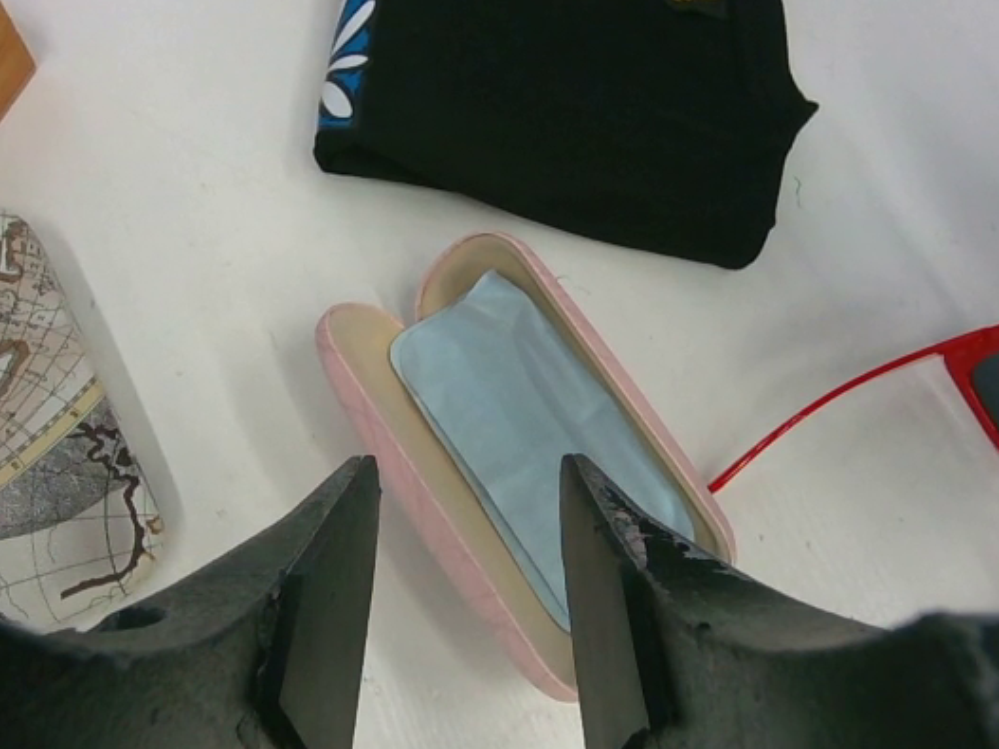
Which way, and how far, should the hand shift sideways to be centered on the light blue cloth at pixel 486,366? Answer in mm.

7 mm right

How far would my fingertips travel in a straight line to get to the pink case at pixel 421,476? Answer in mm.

89 mm

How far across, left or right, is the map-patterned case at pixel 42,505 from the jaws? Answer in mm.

135 mm left

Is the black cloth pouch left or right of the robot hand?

right

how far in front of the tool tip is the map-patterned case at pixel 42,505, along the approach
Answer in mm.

37 mm

